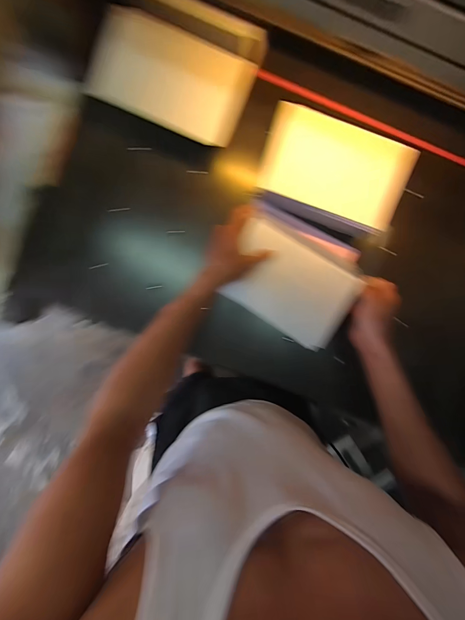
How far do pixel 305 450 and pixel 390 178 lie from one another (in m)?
0.454

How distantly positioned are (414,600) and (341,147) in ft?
1.816

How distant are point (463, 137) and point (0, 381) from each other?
88.28 inches

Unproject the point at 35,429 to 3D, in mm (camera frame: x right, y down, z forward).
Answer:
(-1103, 669, 1489)

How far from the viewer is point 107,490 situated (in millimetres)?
242

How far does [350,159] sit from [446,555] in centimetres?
52.3

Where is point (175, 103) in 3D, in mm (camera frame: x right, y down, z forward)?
(-93, -338, 436)

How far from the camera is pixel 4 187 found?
44.8cm

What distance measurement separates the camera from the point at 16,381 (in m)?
1.542

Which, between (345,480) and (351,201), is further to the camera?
(351,201)

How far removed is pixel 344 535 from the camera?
0.623 ft

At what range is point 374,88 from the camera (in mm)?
563

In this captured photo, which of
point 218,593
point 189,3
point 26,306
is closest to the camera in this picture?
point 218,593

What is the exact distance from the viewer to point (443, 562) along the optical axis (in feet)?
0.605

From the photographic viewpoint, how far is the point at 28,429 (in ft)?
4.862

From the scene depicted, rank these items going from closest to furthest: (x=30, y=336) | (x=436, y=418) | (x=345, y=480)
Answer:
(x=345, y=480) < (x=436, y=418) < (x=30, y=336)

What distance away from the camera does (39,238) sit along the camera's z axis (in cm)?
51.3

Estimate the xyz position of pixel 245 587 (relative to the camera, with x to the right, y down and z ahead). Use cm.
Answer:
(0.8, 16.6, 15.9)

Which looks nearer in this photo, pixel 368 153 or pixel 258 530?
pixel 258 530

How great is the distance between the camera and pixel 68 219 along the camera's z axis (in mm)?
526

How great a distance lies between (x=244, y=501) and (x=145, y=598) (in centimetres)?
8.9

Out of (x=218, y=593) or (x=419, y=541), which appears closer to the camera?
(x=218, y=593)

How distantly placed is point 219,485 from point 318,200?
493 mm
